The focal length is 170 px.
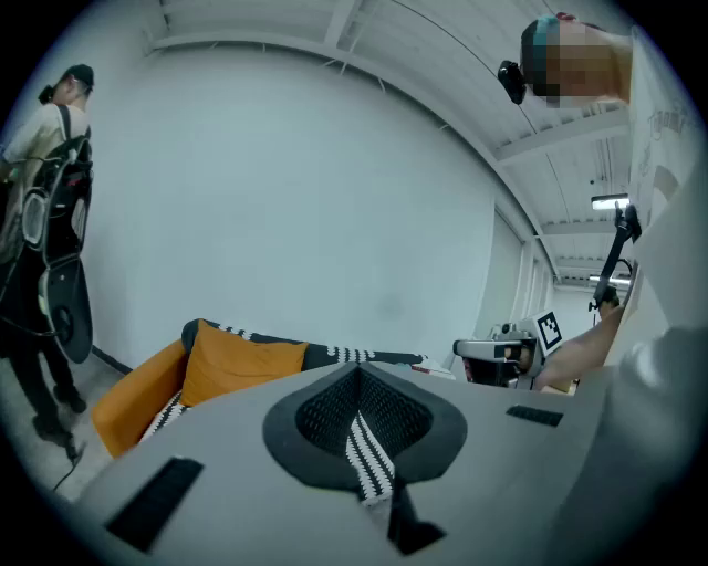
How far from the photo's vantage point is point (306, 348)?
800 millimetres

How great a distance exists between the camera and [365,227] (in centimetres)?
96.6

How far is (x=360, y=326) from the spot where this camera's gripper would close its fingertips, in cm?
91.6

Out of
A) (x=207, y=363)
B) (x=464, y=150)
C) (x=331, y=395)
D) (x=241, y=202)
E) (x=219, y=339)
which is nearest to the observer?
(x=331, y=395)

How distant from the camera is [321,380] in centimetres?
7.8

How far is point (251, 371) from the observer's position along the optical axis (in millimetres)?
546

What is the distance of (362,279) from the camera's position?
3.220 feet

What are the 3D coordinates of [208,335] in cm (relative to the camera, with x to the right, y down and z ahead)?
(-62.4, 22.8, 56.0)

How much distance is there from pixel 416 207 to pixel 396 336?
0.921 m

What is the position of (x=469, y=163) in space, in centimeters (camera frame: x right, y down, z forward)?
(117.8, -122.9, 129.6)

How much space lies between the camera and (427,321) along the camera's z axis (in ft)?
3.904

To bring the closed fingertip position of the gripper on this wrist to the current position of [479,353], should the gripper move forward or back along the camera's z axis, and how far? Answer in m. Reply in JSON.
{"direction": "forward", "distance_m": 0.100}

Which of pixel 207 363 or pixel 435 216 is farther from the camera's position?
pixel 435 216

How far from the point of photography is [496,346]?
7.88 inches

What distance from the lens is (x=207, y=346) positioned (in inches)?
20.63

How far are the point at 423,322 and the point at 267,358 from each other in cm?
103.8

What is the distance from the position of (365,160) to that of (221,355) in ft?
4.263

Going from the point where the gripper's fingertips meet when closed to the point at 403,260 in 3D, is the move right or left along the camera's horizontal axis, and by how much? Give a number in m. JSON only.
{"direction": "right", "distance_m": 0.311}

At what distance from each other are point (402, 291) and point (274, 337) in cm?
82.3

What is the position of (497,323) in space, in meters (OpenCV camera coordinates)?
(2.067, 0.598, 1.957)

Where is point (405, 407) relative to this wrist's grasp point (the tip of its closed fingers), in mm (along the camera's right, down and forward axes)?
(14, 0, -50)

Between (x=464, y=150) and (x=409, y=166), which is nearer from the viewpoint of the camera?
(x=409, y=166)

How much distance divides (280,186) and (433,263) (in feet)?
3.671

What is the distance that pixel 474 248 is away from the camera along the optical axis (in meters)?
1.345

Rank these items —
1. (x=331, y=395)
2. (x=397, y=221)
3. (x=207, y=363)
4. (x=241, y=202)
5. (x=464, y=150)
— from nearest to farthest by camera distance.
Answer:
(x=331, y=395), (x=207, y=363), (x=241, y=202), (x=397, y=221), (x=464, y=150)

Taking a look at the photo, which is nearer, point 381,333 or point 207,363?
point 207,363

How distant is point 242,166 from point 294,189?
1.083 feet
